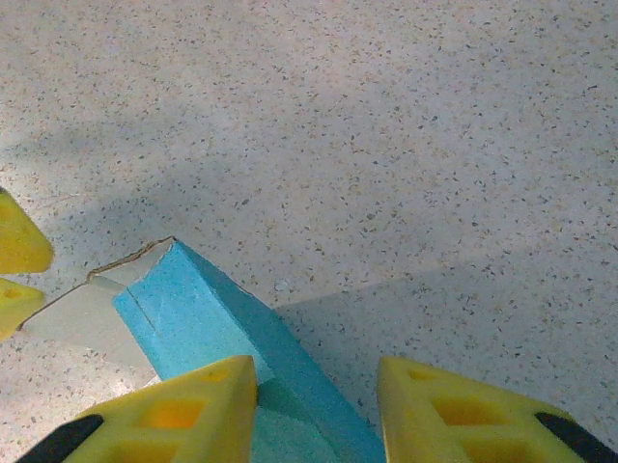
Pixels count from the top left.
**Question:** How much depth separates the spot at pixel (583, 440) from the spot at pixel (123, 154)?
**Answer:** 9.2 inches

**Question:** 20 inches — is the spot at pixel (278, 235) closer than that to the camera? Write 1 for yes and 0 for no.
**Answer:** 1

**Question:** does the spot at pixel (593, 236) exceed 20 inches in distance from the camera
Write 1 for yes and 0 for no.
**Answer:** 0

